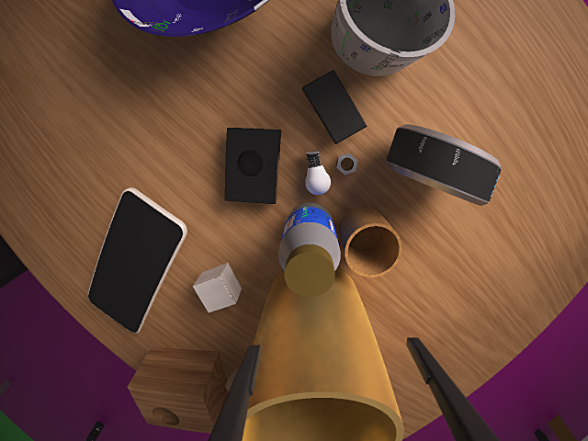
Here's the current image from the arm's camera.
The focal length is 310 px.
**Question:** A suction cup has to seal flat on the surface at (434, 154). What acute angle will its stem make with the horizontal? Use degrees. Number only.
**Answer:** 55

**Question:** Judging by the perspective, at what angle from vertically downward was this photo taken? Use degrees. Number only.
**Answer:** 17

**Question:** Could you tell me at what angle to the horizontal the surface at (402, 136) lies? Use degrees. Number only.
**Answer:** 77

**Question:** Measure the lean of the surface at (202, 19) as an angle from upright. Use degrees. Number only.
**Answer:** 41

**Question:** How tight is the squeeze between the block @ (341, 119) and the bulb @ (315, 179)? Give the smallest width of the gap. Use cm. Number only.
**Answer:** 1.4

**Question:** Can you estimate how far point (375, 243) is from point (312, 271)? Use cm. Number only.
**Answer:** 11.0

